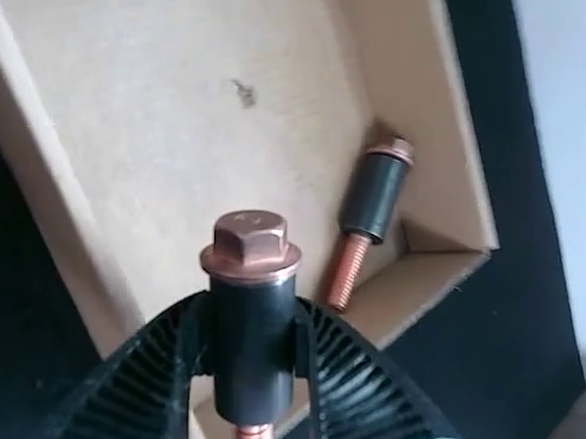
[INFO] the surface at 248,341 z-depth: 11.3cm
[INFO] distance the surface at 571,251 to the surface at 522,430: 12.6cm
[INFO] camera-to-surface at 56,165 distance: 12.4cm
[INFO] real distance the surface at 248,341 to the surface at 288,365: 1.2cm
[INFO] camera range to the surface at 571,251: 38.3cm
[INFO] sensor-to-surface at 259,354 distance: 11.5cm
